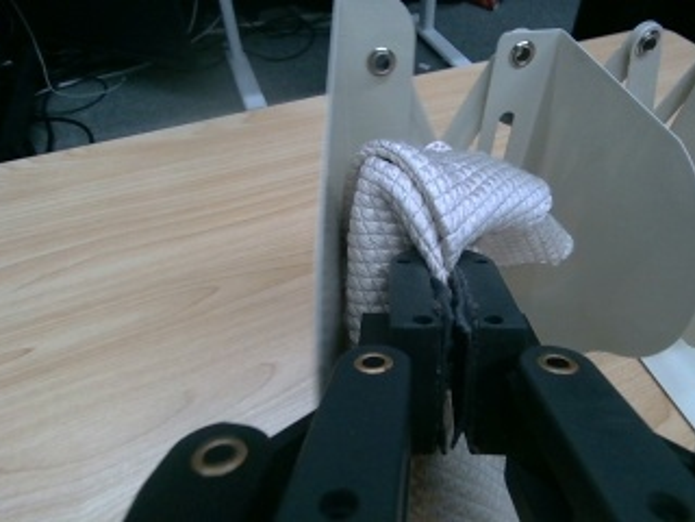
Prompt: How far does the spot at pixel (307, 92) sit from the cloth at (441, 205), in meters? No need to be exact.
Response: 1.57 m

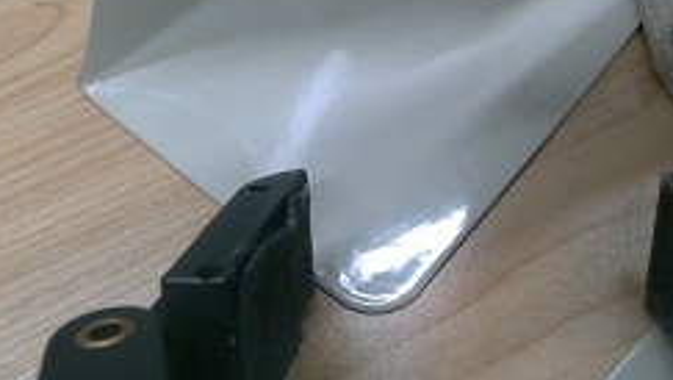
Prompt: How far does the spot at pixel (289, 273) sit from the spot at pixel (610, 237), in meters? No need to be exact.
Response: 0.06 m

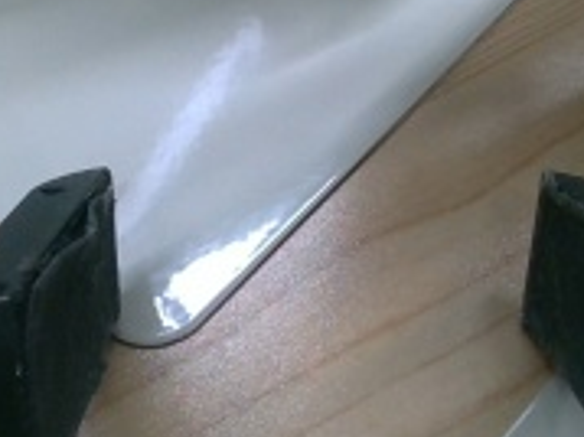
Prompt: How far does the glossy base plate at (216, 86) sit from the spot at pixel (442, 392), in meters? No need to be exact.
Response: 0.06 m

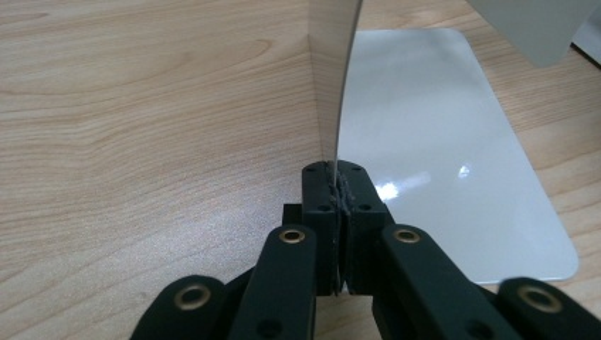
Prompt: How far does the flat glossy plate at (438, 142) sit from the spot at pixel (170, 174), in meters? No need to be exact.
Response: 0.11 m

